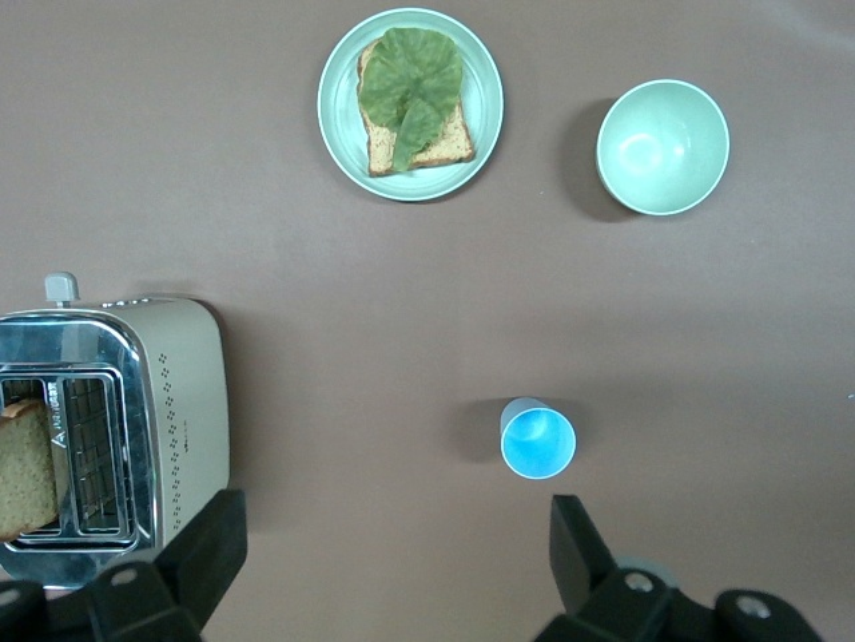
From the green bowl at (663, 143) to the sky-blue cup at (539, 438): what is the 3D move in camera-relative left/right, up/down and forward/back? Roughly is fine. Left 13 cm; down 33 cm; forward 3 cm
Would the gripper, opening to 19 cm, be too small for the green bowl at (663, 143)? No
